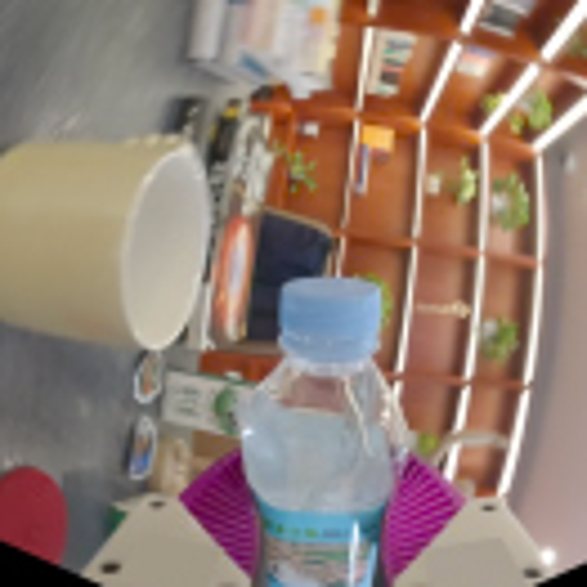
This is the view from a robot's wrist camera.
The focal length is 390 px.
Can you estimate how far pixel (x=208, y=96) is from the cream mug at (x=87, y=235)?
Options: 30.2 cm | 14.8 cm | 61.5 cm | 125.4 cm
30.2 cm
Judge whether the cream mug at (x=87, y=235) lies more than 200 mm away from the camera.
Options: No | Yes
No
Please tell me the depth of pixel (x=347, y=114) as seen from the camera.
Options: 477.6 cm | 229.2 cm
229.2 cm
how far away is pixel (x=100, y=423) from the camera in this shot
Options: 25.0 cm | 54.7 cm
25.0 cm
